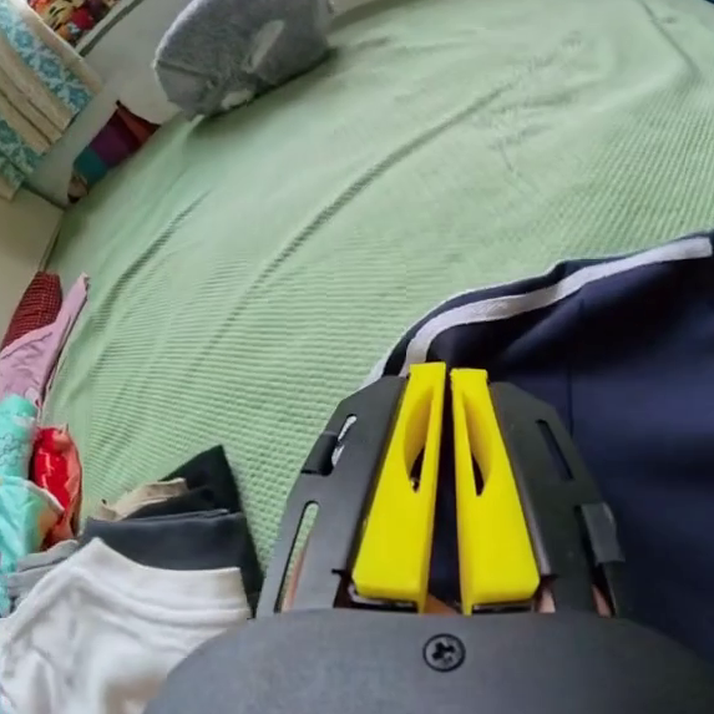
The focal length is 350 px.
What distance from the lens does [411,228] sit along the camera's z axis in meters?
0.283

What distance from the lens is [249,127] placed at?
1.826ft

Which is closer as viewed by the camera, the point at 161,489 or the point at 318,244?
the point at 161,489

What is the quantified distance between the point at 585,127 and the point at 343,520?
1.232 feet

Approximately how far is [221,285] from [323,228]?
128 mm

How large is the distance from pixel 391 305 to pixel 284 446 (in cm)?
13.1

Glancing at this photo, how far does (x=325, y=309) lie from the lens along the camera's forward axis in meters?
0.288

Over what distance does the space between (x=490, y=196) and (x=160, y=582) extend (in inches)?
13.12

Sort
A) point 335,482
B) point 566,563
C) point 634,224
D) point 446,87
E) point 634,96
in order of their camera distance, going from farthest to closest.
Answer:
point 446,87 > point 634,96 > point 634,224 > point 335,482 > point 566,563

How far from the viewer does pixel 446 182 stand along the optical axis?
0.949 ft

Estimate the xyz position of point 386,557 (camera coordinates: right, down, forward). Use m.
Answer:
(0.004, 0.040, 0.064)

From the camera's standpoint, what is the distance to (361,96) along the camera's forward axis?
1.446 ft

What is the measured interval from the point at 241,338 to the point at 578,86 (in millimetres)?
451

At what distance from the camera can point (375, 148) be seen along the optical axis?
35.8 centimetres

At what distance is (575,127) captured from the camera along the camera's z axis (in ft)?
0.828

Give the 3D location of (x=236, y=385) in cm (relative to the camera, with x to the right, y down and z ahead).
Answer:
(-10.6, 2.3, 30.4)

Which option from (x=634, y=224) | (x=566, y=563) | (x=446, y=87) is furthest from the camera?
(x=446, y=87)

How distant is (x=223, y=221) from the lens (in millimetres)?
432

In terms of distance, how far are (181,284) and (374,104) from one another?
33.8 centimetres

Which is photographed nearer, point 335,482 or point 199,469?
point 335,482

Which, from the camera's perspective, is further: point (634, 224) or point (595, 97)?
point (595, 97)

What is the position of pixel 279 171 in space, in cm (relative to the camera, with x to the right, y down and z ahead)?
(-10.9, -23.6, 42.5)

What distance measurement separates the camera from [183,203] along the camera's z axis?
0.529 m
